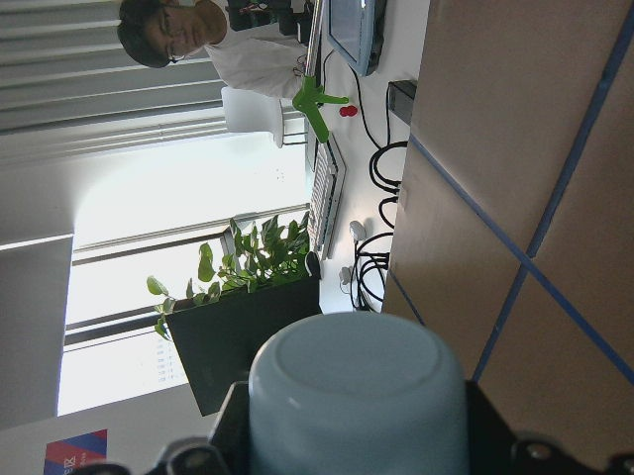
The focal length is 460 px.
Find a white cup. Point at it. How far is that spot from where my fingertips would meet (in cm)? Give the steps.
Where the fingertips would meet: at (352, 403), depth ≈ 16.0 cm
White cup: at (358, 391), depth ≈ 11.4 cm
Forward = object depth − fingertip depth = 11.4 − 16.0 = -4.6 cm
Right of the fingertips ≈ -0.2 cm
Down from the fingertips ≈ -1.9 cm
Distance = √(forward² + right² + down²) = √((-4.6)² + (-0.2)² + (-1.9)²) = 5.0 cm
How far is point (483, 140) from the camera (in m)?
0.44
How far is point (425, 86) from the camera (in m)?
0.52
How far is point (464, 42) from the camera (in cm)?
44.0
